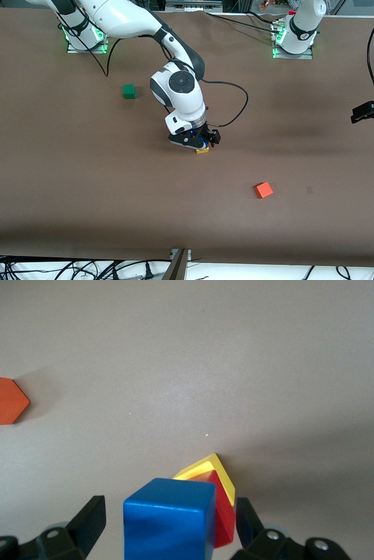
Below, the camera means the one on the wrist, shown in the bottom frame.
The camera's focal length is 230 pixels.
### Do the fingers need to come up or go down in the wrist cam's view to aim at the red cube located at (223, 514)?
down

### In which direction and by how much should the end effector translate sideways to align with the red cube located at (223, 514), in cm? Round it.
4 right

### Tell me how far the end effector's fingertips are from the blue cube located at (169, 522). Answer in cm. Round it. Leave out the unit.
4

